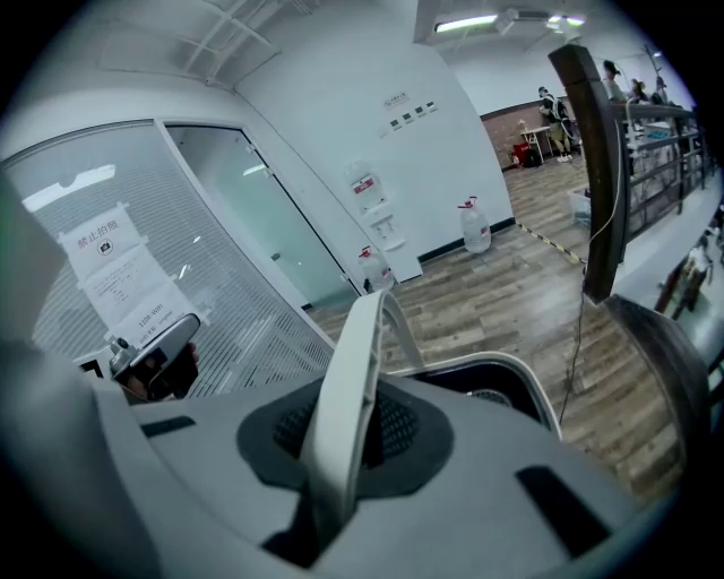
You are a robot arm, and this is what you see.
In this image, the depth of the point at (372, 136) is roughly 126 centimetres.
In this image, the depth of the point at (395, 241) is roughly 159 centimetres.
In this image, the depth of the point at (251, 368) is roughly 72 centimetres.
In this image, the depth of the handle near (353, 373) is roughly 8 centimetres.
In this image, the depth of the point at (448, 250) is roughly 178 centimetres.
In this image, the depth of the point at (393, 235) is roughly 157 centimetres.
The point at (207, 253) has a depth from the camera of 69 centimetres.
